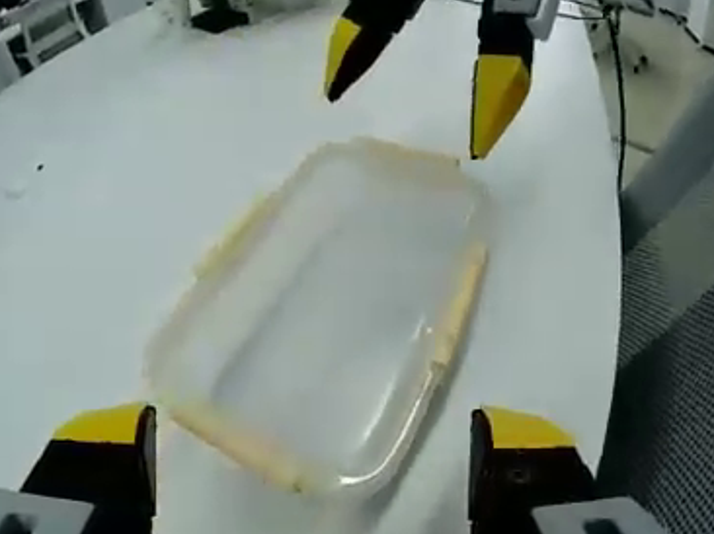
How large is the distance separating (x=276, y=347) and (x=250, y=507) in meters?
0.092

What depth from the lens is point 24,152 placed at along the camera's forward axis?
16.12 inches

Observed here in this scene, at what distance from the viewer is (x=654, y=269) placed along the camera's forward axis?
26.1 centimetres

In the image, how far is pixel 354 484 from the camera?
17.7 centimetres

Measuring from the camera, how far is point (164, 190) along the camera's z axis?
12.87 inches

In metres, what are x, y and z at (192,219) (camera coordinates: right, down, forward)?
(-0.127, -0.035, 0.299)

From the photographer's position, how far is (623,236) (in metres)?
0.303

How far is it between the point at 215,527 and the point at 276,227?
7.94 inches

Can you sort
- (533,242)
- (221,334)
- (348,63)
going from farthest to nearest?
(533,242) → (221,334) → (348,63)

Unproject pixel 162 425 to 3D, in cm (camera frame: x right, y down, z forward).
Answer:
(-10.1, 8.9, 19.4)

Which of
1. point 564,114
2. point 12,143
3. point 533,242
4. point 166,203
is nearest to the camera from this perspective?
point 533,242

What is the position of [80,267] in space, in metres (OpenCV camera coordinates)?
(-0.213, 0.006, 0.271)

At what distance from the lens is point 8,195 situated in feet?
1.134

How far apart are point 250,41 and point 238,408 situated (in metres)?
0.574

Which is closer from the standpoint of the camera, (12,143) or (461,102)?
(461,102)

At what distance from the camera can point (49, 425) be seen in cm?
18.7

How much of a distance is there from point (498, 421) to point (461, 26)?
2.091 ft

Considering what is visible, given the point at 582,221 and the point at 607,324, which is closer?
the point at 607,324

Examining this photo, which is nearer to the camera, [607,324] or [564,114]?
[607,324]

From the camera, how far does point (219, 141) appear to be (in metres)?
0.371

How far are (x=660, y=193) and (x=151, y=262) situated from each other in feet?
1.290

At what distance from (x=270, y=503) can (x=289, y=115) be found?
13.67 inches

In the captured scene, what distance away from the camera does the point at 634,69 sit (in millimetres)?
2273
